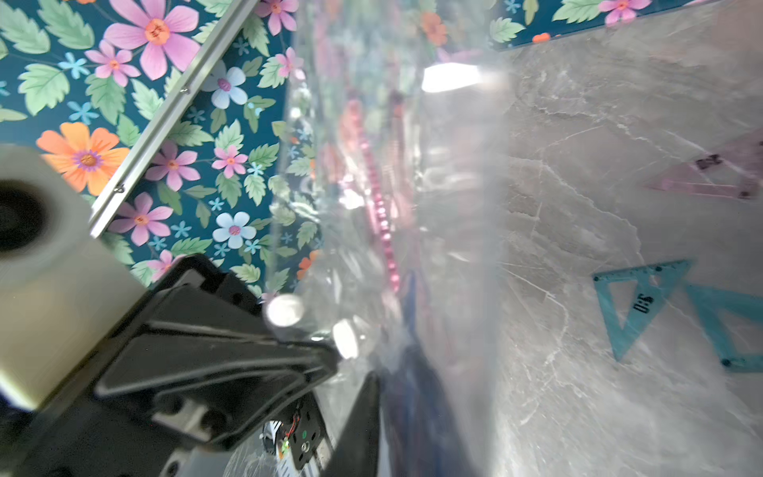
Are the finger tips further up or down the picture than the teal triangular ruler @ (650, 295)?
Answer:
down
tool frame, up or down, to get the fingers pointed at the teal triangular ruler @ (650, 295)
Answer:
down
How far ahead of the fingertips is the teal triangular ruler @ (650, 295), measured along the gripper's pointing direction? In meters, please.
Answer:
around 0.134 meters
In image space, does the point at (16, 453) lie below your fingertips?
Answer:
yes
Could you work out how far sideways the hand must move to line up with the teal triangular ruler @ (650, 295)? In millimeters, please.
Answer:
234 millimeters right
